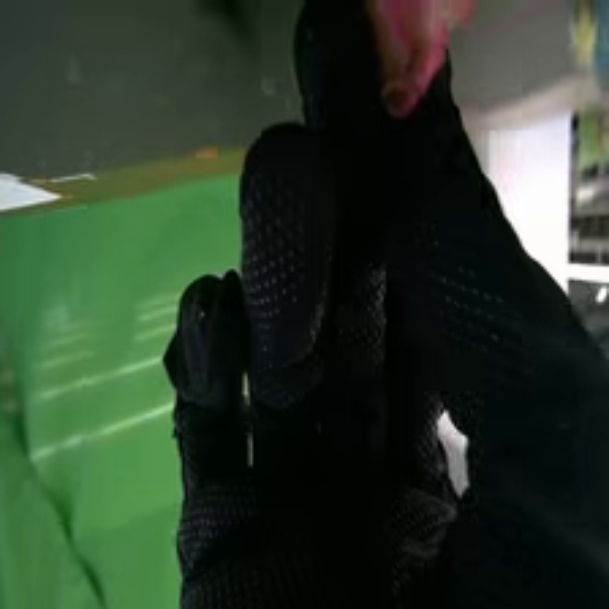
Operator: Is the spot at pixel 63,479 less than 180 centimeters from the camera?
Robot: Yep
Operator: Range to the spot at pixel 63,580?
Robot: 104.5 centimeters
Operator: Please determine how far apart the spot at pixel 63,479 and the spot at pixel 72,308 are.
Robot: 33.3 centimeters
Operator: Estimate the true distance between the spot at pixel 1,392 and the spot at pixel 77,449.
Robot: 22.4 centimeters
